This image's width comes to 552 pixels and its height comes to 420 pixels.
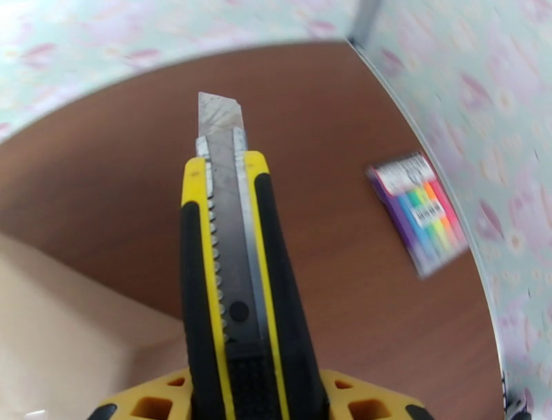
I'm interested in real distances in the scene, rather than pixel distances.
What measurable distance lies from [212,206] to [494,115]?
0.393m

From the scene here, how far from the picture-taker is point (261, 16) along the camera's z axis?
382 millimetres

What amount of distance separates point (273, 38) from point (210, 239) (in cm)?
49.7

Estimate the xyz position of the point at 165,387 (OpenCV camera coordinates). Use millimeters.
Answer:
(-30, 45, 71)

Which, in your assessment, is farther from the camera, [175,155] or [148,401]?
[175,155]

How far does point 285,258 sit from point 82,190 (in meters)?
0.319

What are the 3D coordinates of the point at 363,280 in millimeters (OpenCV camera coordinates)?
(100, 51, 286)

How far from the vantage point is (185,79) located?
0.361m

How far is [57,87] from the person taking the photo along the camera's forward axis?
34.3 cm

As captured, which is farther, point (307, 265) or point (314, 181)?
point (314, 181)

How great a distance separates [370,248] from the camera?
0.298m

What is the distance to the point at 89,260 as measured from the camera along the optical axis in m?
0.272

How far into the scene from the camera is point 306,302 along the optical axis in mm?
276

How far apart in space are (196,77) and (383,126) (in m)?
0.271

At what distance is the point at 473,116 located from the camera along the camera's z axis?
0.987 feet

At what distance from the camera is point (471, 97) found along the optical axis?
0.289m

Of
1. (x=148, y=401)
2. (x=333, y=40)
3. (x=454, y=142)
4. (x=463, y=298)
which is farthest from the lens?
(x=333, y=40)

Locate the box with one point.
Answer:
(55,339)
